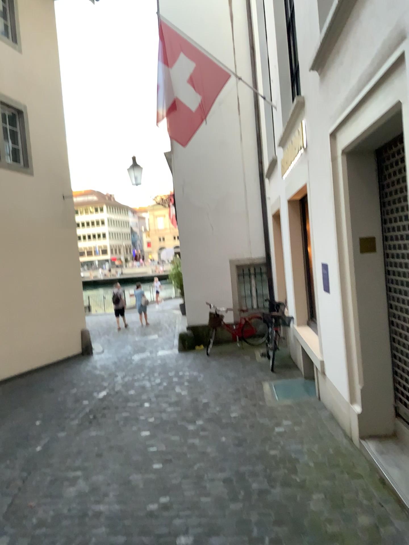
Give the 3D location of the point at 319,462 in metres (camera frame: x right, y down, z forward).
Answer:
(0.91, 1.54, 3.60)

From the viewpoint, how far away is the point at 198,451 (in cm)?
400

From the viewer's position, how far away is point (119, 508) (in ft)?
10.5

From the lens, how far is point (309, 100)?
4.35 m

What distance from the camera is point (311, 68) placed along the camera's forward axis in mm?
3982

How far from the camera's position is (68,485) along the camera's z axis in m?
3.63

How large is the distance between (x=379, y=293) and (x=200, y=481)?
199 cm

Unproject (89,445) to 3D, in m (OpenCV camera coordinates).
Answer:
(-1.07, 1.68, 4.29)

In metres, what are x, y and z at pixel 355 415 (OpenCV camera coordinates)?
(1.24, 1.21, 3.72)

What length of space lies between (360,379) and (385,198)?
4.84 ft

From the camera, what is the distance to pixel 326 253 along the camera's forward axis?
402 centimetres

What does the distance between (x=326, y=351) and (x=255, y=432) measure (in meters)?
1.05

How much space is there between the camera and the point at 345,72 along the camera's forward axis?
3094 millimetres

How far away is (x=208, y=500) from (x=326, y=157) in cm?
274

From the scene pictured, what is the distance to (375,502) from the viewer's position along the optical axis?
2836 mm

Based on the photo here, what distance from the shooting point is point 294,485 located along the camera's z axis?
3.23 m

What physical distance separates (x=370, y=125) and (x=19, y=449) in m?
4.08

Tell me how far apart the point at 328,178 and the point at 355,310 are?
1104 millimetres
